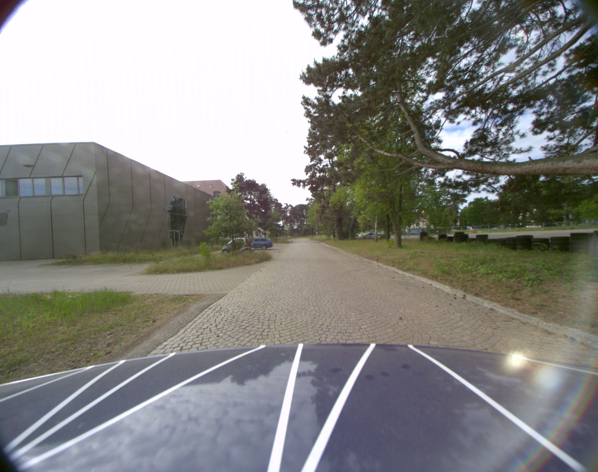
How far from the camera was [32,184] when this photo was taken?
1871cm

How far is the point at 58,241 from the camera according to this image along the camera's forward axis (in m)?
18.6

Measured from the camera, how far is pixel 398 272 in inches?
330

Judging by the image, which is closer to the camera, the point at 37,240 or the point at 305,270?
the point at 305,270

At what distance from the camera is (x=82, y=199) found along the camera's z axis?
18532mm

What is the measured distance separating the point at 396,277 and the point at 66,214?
85.7 feet

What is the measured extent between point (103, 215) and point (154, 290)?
17.6 m

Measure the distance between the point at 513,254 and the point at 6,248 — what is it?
36493 millimetres

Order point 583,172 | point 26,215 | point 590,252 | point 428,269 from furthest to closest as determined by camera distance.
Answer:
point 26,215 → point 590,252 → point 428,269 → point 583,172

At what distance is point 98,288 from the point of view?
25.4 feet

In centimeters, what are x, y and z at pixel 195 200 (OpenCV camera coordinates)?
(-1729, -584, 3583)

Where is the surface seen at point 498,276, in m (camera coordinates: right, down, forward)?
(5.67, 1.15, 5.98)

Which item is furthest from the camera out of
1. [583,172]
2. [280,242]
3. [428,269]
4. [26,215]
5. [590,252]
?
[280,242]

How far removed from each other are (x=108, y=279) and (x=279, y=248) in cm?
2076

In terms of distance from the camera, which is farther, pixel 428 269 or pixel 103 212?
pixel 103 212

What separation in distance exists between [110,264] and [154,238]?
12.1m

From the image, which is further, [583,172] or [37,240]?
[37,240]

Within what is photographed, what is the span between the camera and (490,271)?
22.1ft

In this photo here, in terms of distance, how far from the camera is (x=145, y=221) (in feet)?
79.2

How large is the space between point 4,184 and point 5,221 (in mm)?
3214

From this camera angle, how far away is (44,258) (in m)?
18.6

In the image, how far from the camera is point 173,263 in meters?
10.8

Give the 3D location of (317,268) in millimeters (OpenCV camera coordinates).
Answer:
(935, 1597, 10586)
